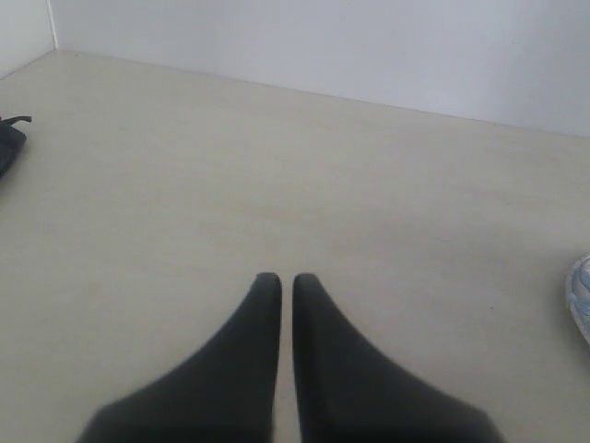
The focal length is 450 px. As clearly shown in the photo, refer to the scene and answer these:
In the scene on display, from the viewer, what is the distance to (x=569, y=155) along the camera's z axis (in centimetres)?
61.3

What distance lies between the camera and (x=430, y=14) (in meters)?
0.576

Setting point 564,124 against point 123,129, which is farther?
point 564,124

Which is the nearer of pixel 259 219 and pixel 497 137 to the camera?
pixel 259 219

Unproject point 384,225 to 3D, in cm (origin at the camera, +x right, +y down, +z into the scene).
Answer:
(8.9, 2.4, 44.2)

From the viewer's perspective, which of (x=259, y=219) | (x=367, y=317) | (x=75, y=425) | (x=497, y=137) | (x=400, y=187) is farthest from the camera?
(x=497, y=137)

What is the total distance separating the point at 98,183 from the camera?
440mm

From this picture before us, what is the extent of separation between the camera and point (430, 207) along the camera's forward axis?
0.476 m

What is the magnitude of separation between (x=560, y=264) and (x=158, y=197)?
0.380 meters

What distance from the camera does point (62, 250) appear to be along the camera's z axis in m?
0.364

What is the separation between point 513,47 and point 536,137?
138 millimetres

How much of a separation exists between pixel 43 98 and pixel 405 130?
0.463m

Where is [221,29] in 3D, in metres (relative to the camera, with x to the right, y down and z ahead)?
(-0.099, -0.236, 0.630)

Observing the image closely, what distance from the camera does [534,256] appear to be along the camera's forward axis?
0.431m

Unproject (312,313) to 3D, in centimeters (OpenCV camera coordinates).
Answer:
(0.4, 2.3, 9.2)

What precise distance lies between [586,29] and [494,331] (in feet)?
1.409

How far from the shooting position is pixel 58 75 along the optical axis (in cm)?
62.4

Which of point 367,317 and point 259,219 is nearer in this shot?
point 367,317

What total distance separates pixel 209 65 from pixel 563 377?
566mm

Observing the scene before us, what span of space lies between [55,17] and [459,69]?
22.56 inches

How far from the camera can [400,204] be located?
0.474 m

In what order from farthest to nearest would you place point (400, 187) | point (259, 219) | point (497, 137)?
point (497, 137), point (400, 187), point (259, 219)

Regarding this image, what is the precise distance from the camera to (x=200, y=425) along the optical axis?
0.051 metres
